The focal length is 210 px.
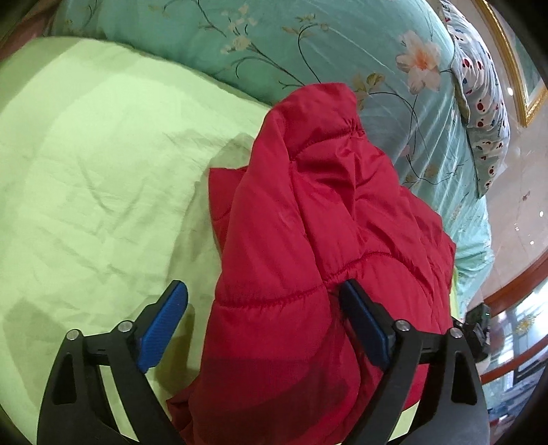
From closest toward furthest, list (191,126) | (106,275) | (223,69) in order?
(106,275), (191,126), (223,69)

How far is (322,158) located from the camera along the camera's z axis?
0.124 metres

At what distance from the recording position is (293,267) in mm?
92

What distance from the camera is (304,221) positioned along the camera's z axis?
4.28 inches

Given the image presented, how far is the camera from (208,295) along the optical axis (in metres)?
0.146

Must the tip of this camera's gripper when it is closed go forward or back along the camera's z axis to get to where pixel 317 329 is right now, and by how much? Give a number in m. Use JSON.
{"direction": "back", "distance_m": 0.044}

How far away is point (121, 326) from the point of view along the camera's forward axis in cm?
6.3

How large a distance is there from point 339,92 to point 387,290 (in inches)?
5.76

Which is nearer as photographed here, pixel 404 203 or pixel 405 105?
pixel 404 203

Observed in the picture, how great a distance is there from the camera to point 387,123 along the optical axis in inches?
10.70

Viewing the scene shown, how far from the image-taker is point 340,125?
13.1 centimetres

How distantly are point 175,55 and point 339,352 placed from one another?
1.160ft

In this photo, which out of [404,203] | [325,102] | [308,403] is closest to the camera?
[308,403]

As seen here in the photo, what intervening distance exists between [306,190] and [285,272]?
51 millimetres

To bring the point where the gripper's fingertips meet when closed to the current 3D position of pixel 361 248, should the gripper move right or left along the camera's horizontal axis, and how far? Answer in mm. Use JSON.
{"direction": "right", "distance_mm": 60}

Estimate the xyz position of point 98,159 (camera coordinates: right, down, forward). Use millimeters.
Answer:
(-130, -51, 123)

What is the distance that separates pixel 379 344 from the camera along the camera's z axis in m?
0.063

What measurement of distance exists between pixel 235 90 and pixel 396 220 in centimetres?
25.6

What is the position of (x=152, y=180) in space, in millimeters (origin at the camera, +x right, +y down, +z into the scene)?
(-87, -34, 147)

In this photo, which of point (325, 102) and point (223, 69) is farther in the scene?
point (223, 69)

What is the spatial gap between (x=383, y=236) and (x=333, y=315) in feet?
0.233

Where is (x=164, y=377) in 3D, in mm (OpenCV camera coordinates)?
(-65, 101, 100)

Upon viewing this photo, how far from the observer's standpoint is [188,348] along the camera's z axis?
12.0cm

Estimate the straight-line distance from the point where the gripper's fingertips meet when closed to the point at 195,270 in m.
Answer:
0.054

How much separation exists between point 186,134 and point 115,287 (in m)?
0.145

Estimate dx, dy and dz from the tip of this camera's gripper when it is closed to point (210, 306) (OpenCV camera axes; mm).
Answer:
(-39, 26, 13)
